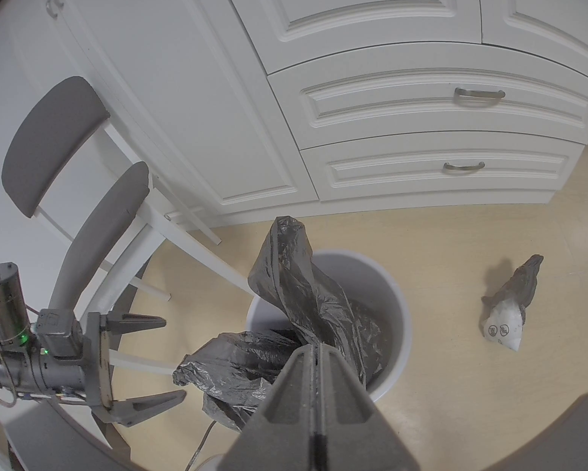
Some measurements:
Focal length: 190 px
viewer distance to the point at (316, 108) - 0.358 m
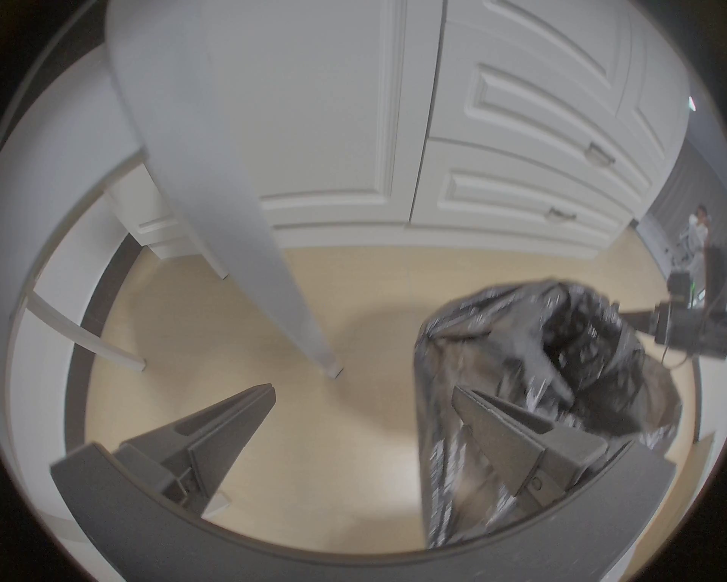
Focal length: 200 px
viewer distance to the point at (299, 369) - 0.328 m
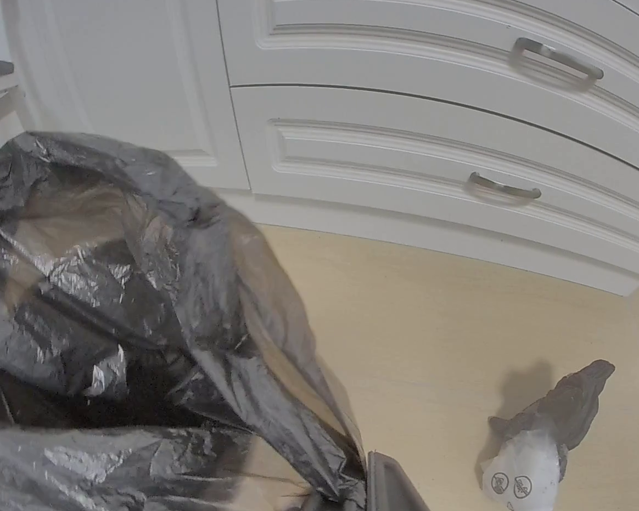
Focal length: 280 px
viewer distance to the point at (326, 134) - 0.397 m
